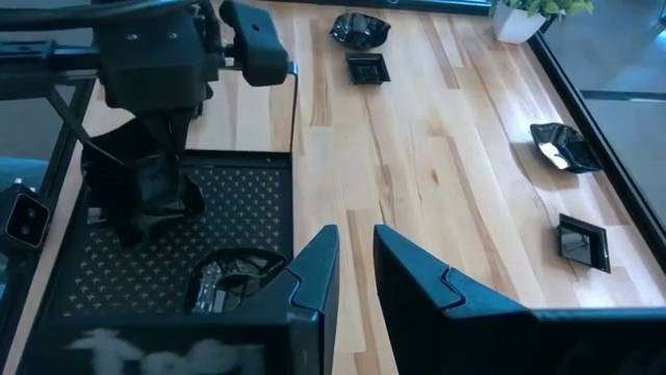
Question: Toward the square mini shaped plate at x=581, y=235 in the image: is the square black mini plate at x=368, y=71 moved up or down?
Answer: down

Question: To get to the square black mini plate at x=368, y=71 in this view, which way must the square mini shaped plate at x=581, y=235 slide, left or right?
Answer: left

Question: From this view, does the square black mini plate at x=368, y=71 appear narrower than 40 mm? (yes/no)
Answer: no

